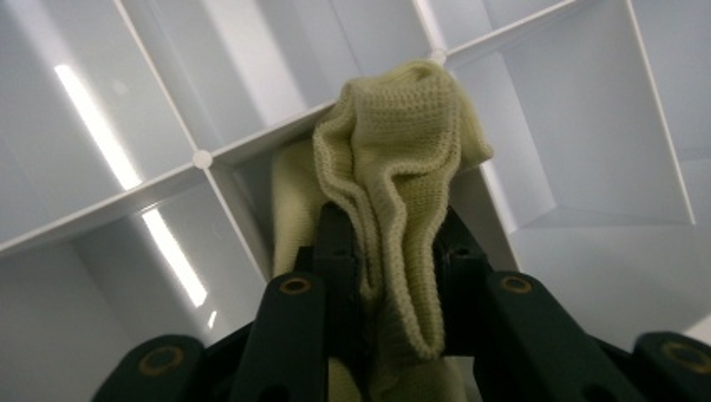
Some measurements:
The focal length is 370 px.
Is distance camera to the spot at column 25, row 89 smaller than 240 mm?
yes
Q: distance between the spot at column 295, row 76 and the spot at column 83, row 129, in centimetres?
roughly 7.3 cm
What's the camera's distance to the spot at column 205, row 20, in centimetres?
roughly 12.3 cm
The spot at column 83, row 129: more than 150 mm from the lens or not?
no
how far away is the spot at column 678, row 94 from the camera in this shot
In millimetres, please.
roughly 149 mm
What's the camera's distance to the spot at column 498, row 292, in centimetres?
roughly 6.3 cm
